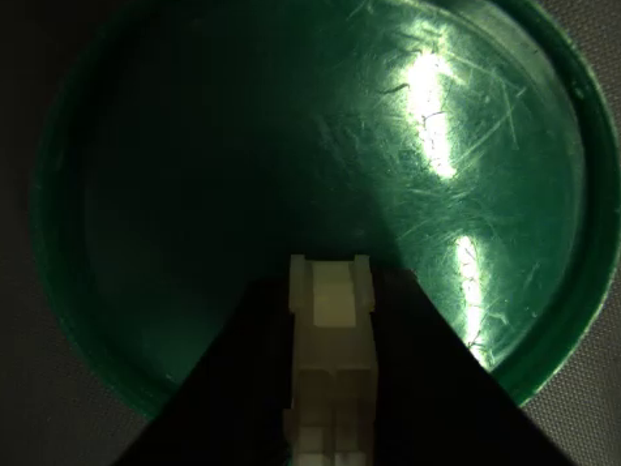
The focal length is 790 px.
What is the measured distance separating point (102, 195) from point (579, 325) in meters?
0.08

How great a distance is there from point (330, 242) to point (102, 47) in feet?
0.14

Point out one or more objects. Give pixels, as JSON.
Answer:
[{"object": "green lid", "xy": [341, 119]}, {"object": "white terminal", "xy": [330, 388]}]

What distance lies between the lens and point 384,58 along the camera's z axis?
0.11 metres

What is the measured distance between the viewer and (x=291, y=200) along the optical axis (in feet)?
0.38

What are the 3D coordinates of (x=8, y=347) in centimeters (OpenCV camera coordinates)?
(-4.9, 1.8, 13.0)

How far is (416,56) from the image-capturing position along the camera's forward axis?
10.8 cm

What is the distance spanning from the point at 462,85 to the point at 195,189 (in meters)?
0.04

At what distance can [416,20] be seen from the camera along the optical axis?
10.7cm

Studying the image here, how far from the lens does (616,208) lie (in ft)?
0.39

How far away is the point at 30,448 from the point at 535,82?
0.10m

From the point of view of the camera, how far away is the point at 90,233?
0.393ft

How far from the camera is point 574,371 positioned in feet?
0.44

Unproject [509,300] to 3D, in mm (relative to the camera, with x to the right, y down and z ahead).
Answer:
(31, 11, 124)

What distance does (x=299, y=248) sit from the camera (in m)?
0.12
